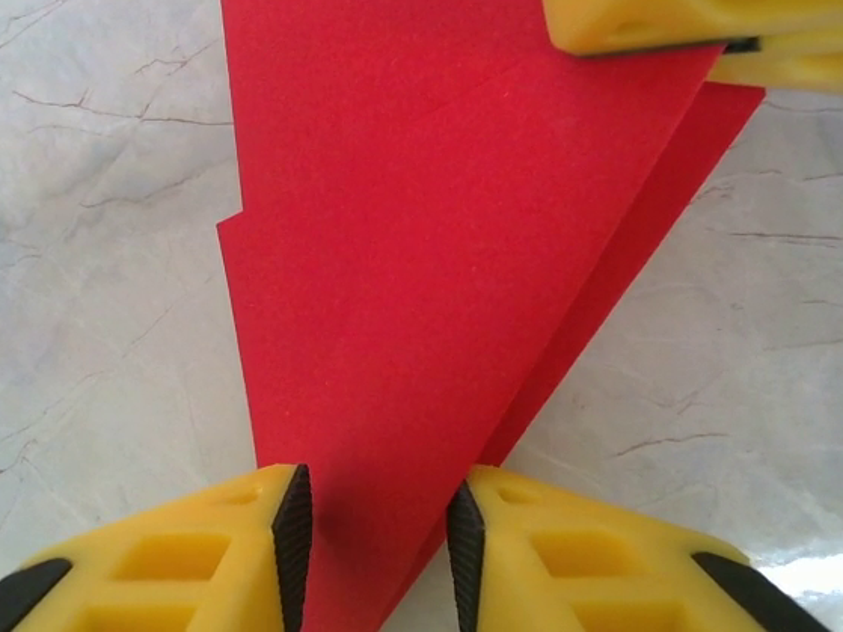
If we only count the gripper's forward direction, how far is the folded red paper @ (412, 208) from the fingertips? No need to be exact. The folded red paper @ (412, 208) is 3 centimeters ahead.
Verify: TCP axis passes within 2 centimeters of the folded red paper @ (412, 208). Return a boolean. false
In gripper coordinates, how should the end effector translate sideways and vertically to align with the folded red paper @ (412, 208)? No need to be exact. The alignment correction needed for the folded red paper @ (412, 208) in the tool frame is 1 centimeter right and 4 centimeters up.
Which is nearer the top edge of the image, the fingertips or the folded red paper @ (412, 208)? The folded red paper @ (412, 208) is nearer the top of the image than the fingertips.
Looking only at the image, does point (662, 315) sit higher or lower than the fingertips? Point (662, 315) is higher in the image.
